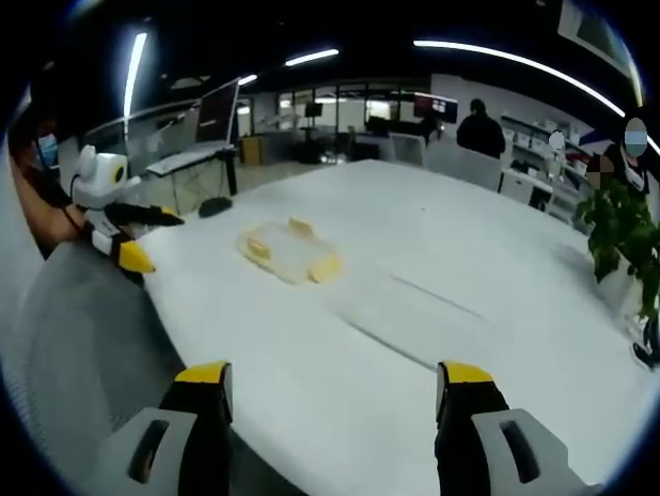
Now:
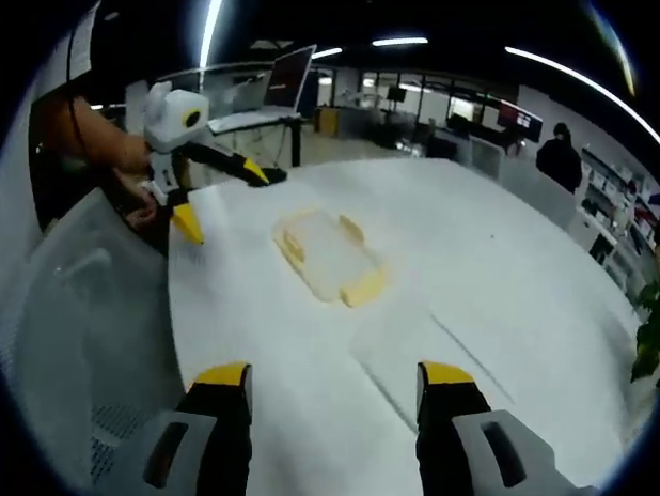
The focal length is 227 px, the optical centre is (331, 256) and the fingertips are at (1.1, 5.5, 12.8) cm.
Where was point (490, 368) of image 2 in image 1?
[462, 303]
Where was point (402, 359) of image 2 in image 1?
[376, 309]
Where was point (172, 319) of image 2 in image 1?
[166, 330]
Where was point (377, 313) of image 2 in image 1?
[342, 282]
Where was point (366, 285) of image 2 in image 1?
[326, 265]
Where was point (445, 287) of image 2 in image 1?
[395, 253]
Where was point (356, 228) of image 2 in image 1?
[305, 226]
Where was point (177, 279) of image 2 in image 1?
[161, 300]
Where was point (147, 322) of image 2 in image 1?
[144, 340]
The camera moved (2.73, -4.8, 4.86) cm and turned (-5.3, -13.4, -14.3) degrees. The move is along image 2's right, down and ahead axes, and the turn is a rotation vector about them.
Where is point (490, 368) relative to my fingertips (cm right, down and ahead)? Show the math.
Match in image 1: (462, 303)
Lens distortion: too large to triangulate
Depth by eye ≈ 19.1 cm
Right of the camera ≈ 18.4 cm
Down from the camera ≈ 12.9 cm
Offset = (right, down, depth) − fingertips = (18.4, 12.9, 19.1) − (1.1, 5.5, 12.8) = (17.3, 7.4, 6.3) cm
Is that point where the fingertips would close? no
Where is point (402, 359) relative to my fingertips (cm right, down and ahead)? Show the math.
Match in image 1: (376, 309)
Lens distortion: too large to triangulate
Depth by eye ≈ 20.6 cm
Right of the camera ≈ 7.2 cm
Down from the camera ≈ 10.5 cm
Offset = (right, down, depth) − fingertips = (7.2, 10.5, 20.6) − (1.1, 5.5, 12.8) = (6.1, 5.0, 7.8) cm
Is that point where the fingertips would close? no
